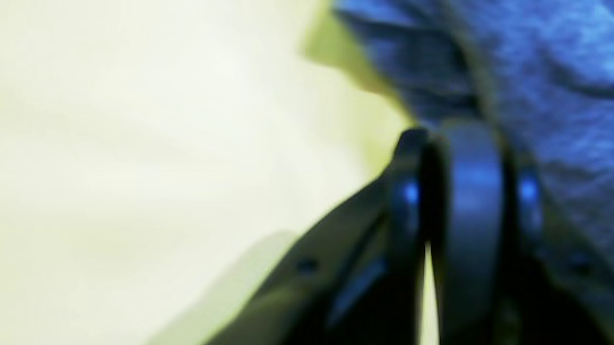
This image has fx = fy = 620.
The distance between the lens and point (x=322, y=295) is 82 millimeters.
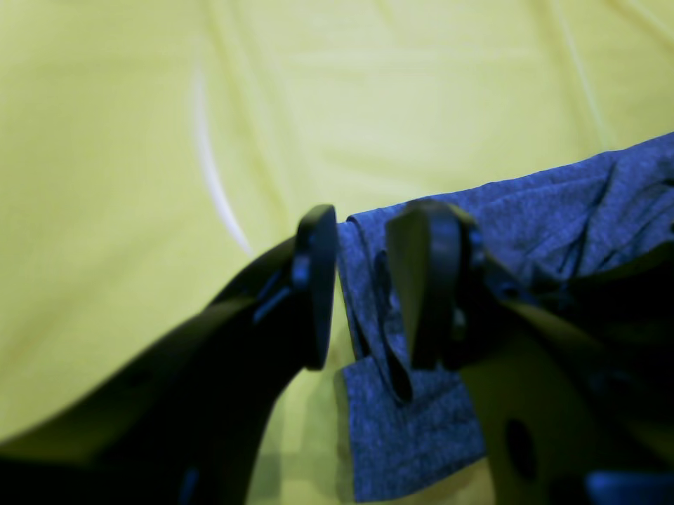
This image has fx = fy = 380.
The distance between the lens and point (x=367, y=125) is 240 millimeters.
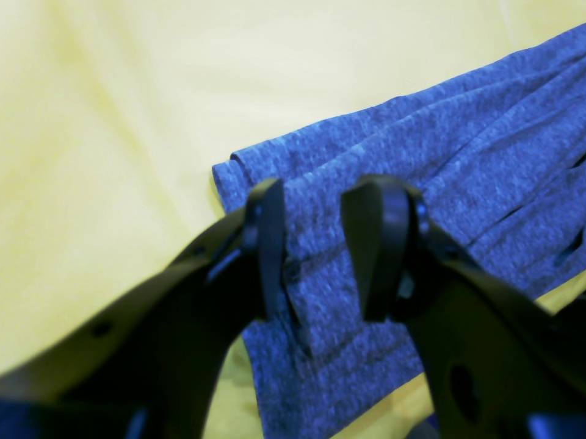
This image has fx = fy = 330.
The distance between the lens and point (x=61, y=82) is 154 millimeters.
